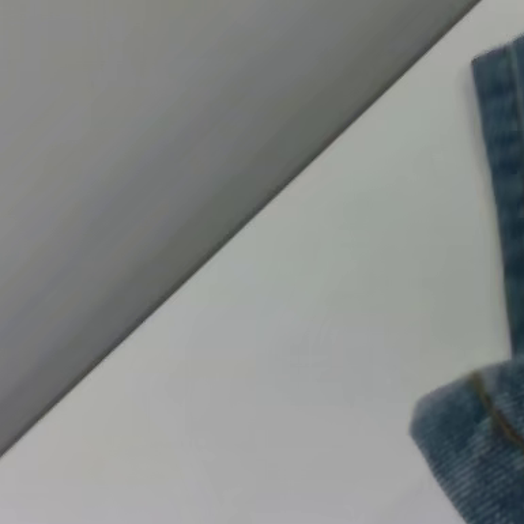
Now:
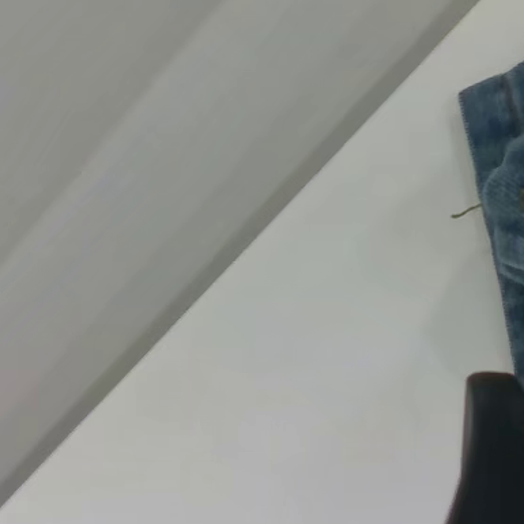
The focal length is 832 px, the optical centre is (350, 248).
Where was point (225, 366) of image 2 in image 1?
[279, 261]
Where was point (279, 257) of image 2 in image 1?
[329, 175]
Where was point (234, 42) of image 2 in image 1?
[301, 0]
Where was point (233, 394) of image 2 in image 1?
[285, 282]
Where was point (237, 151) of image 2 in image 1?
[296, 93]
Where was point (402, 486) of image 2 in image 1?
[420, 352]
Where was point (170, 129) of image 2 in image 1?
[242, 71]
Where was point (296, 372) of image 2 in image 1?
[338, 265]
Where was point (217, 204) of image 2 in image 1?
[276, 136]
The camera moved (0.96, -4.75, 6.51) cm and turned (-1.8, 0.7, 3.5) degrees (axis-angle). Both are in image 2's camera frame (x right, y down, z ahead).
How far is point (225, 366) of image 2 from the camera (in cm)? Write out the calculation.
Match in image 1: (279, 261)
Lens distortion: small
With the camera's turn undone = (279, 261) rotated by (1.8, -0.7, -3.5) degrees = (269, 240)
Disparity in y = 240 − 366 = -126 px
Pixels from centre = 240 − 248 = -8 px
Depth = (focal length × move down − pixels from centre × move ahead) / disparity = (832 × (-4.75) − (-8) × 6.51) / (-126) = (-3952 − (-52.08)) / (-126) = -3899.92 / (-126) = 31.0 cm
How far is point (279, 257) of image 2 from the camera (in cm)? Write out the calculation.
Match in image 1: (329, 175)
Lens distortion: small
With the camera's turn undone = (329, 175) rotated by (1.8, -0.7, -3.5) degrees = (314, 150)
Disparity in y = 150 − 257 = -107 px
Pixels from centre = 150 − 248 = -98 px
Depth = (focal length × move down − pixels from centre × move ahead) / disparity = (832 × (-4.75) − (-98) × 6.51) / (-107) = (-3952 − (-637.98)) / (-107) = -3314.02 / (-107) = 31.0 cm
